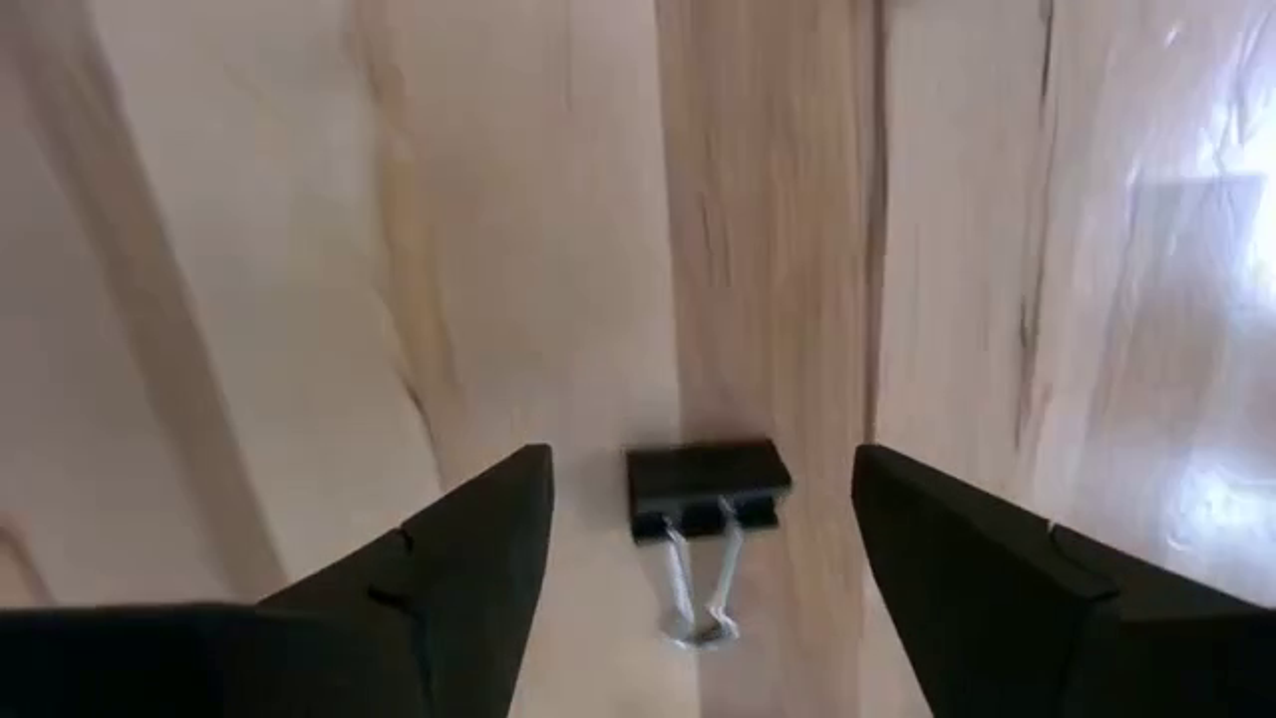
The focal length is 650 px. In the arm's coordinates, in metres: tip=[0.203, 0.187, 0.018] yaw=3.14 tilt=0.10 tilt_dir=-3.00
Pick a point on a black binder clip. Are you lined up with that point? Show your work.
Black binder clip: pixel (710, 485)
Spot straight below the gripper: (687, 401)
Gap right in the image ~ 0.004 m
Gap up in the image ~ -0.016 m
Image right, in the arm's axes = (cos(yaw), sin(yaw)) = (cos(3.14), sin(3.14)) = (-1.000, 0.002)
Image up, in the arm's axes = (-sin(yaw), cos(yaw)) = (-0.002, -1.000)
Move = gap right * image right + gap up * image up = 0.004 * (-1.000, 0.002) + (-0.016) * (-0.002, -1.000) = (-0.004, 0.016) m
Target = tip + move = (0.203, 0.187) + (-0.004, 0.016) = (0.199, 0.203) m
Length of the move = sqrt((-0.004)**2 + 0.016**2) = 0.016 m
Lined up (within 0.02 m)? 0.016 < 0.02, so yes
